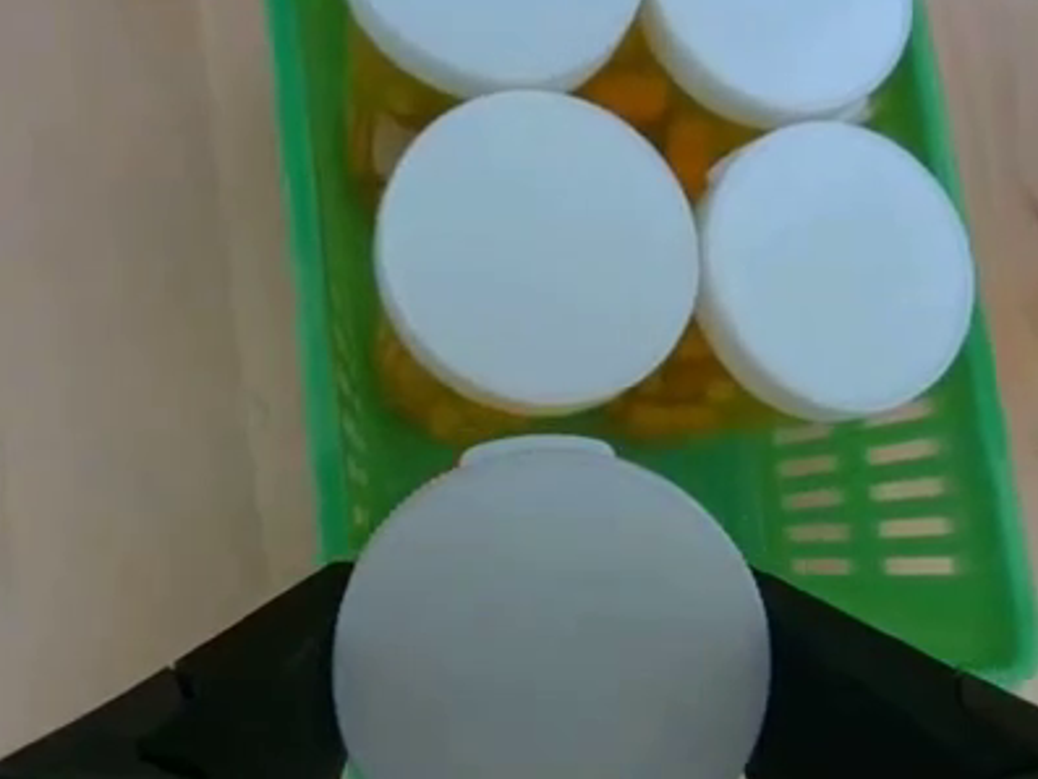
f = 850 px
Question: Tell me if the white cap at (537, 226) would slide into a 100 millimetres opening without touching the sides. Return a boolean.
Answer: True

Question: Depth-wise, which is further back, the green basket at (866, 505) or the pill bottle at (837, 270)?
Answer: The green basket.

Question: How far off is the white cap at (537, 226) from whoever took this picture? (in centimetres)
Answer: Approx. 11.8 centimetres.

